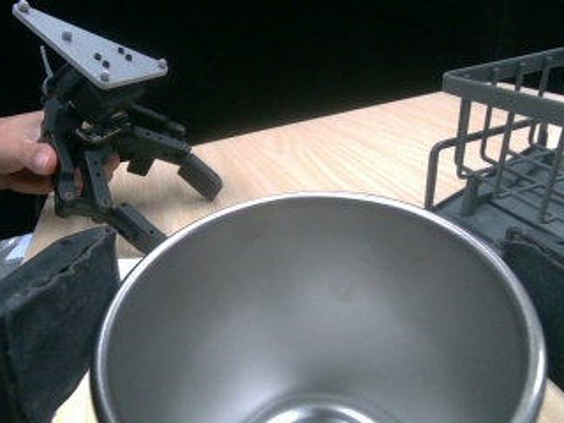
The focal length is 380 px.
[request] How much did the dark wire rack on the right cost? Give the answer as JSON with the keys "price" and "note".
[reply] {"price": null, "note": "The price can't be told from the photo."}
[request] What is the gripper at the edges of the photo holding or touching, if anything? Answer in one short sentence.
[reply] Its dark fingers are on either side of a round metal bowl and seem to be holding it.
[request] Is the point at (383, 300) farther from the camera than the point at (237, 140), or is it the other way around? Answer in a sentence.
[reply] I think the point at (237, 140).
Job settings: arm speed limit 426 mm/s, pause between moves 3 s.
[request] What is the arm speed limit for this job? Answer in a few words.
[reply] 426 mm/s
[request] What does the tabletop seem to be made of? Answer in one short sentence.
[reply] It seems to be made of light-coloured wood.
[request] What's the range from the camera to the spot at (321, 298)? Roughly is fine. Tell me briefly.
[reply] Maybe 110 mm.
